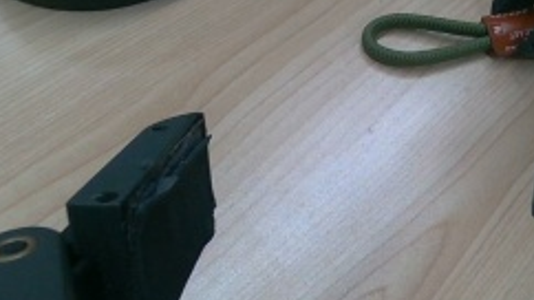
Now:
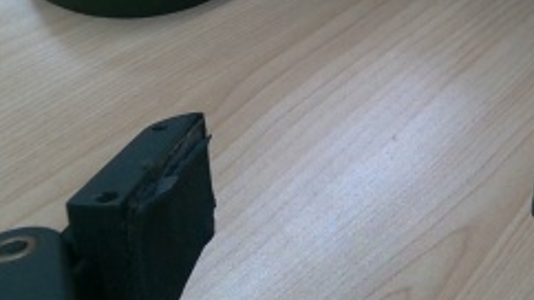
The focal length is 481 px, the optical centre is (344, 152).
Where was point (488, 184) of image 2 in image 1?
[469, 175]
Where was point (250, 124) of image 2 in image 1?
[219, 120]
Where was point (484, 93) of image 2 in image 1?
[465, 80]
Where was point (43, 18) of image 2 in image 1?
[0, 13]
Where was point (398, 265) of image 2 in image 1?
[373, 264]
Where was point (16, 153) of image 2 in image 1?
out of view
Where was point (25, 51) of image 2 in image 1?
out of view
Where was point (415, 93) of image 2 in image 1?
[393, 82]
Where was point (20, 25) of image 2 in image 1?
out of view
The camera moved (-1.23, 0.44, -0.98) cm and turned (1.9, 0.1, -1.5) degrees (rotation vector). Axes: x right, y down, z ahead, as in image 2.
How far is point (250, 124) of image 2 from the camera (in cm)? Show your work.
Same point in image 1: (219, 120)
Lens distortion: small
Corrected for the turn = (219, 120) rotated by (-1.9, -0.1, 1.5) degrees = (219, 133)
Shift in x = 219 - 250 = -31 px
Pixels from centre = 219 - 344 = -125 px
Depth = (focal length × move right - pixels from centre × move ahead) / shift = (481 × (-1.23) - (-125) × (-0.98)) / (-31) = (-591.63 - 122.5) / (-31) = -714.13 / (-31) = 23.0 cm
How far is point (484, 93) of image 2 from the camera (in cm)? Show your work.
Same point in image 1: (465, 80)
Lens distortion: small
Corrected for the turn = (465, 80) rotated by (-1.9, -0.1, 1.5) degrees = (465, 99)
Shift in x = 465 - 484 = -19 px
Pixels from centre = 465 - 344 = 121 px
Depth = (focal length × move right - pixels from centre × move ahead) / shift = (481 × (-1.23) - 121 × (-0.98)) / (-19) = (-591.63 - (-118.58)) / (-19) = -473.05 / (-19) = 24.9 cm
